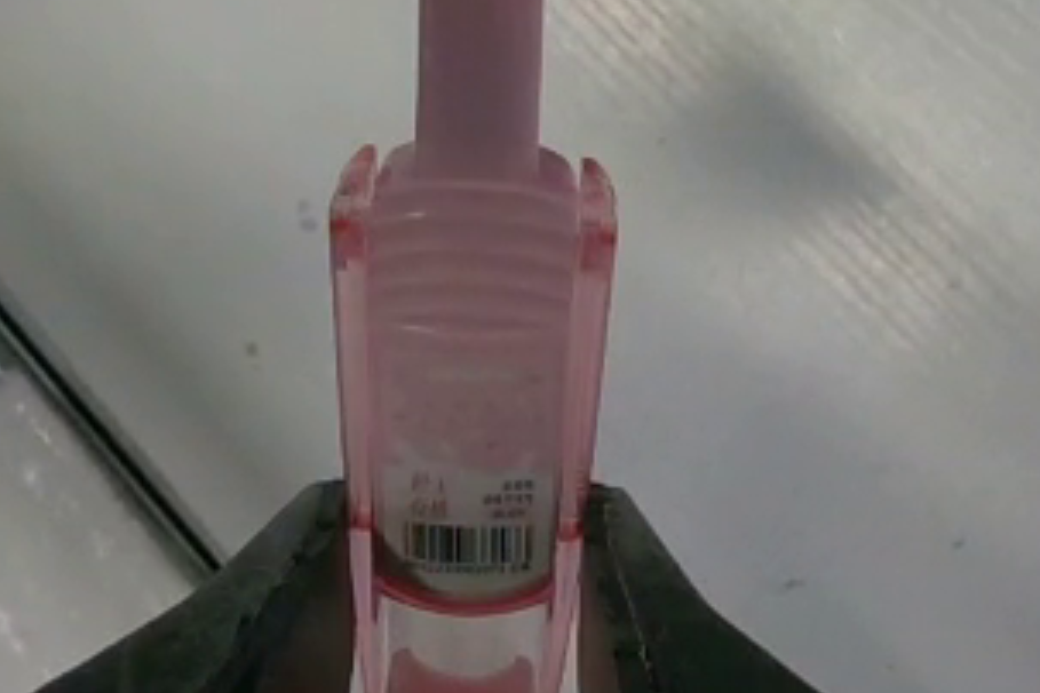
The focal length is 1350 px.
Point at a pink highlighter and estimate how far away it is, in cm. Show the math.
Position in the image: (475, 252)
Opposite edges: (338, 315), (609, 300)
Span in pixels = √((609 - 338)² + (315 - 300)²) = 271 px
Physical span ≈ 2.6 cm
Distance = focal length · physical span / span in pixels = 1350 · 2.6 / 271 = 13.0 cm
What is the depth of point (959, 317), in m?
0.324
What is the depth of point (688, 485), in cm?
34.1
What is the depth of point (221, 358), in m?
0.382
